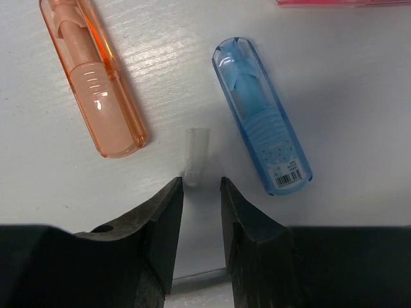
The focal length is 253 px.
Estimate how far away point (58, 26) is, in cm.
11.4
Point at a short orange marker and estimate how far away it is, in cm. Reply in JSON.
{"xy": [93, 77], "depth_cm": 12.0}
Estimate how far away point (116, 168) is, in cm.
14.8
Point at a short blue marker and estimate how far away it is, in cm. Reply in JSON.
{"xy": [262, 115], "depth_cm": 12.0}
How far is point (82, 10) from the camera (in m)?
0.114
